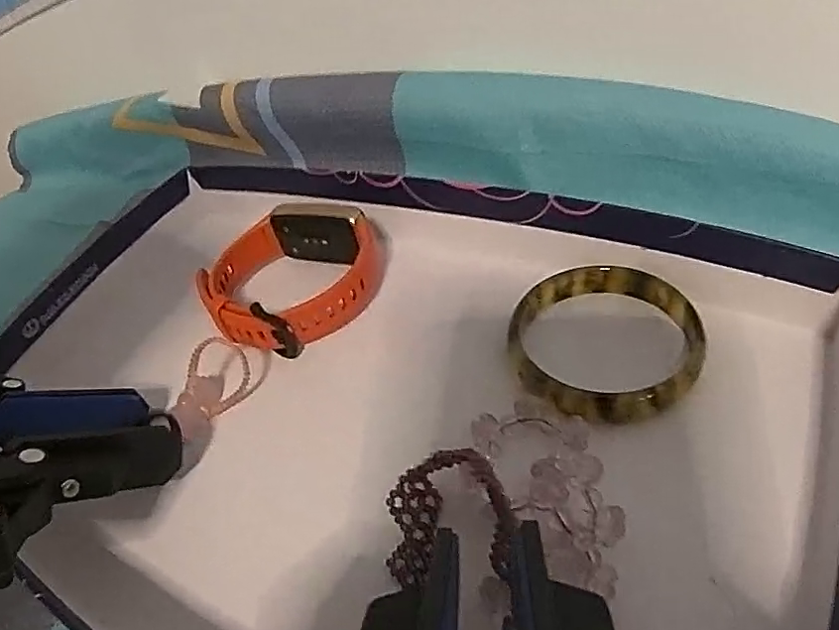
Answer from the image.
Checking: how far is the orange watch at (308, 231) from my camera right now? Use mm. Return JSON.
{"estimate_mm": 225}
Test: the orange watch at (308, 231) width greater than 120 millimeters? Return JSON.
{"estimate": false}
